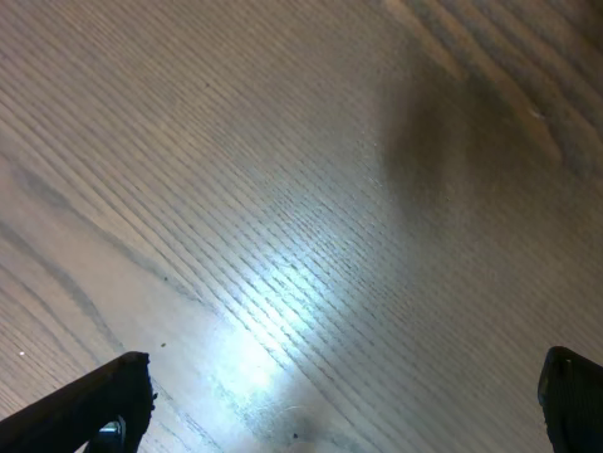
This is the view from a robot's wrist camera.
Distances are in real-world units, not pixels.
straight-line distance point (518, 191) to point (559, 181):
0.8 inches
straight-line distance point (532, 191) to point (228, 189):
6.2 inches
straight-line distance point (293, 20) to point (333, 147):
2.6 inches
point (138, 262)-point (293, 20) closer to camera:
point (293, 20)
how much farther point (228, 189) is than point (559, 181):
1.7 inches
